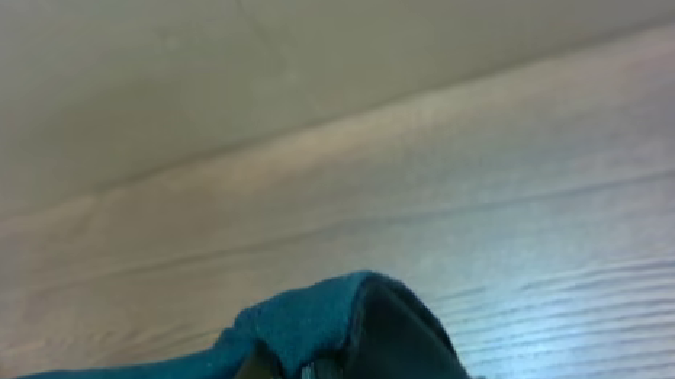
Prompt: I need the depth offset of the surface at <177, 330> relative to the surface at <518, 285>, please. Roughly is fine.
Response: 5 inches.

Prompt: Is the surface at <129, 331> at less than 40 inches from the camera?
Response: Yes.

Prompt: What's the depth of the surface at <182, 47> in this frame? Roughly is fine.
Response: 21 inches.

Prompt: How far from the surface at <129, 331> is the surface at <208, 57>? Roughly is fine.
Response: 15 inches.

